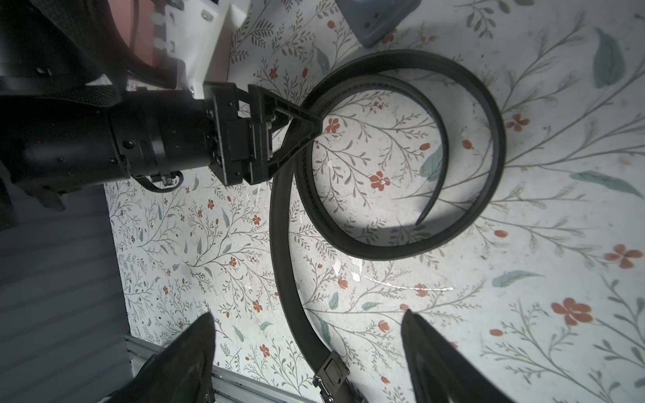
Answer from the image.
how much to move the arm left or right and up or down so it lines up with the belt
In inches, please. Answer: 1.6 to the right, then 3.4 up
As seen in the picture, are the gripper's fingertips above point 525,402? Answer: yes
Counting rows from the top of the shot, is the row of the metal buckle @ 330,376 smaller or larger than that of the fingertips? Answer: larger
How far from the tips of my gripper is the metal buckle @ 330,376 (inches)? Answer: 8.3
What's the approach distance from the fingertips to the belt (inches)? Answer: 7.5
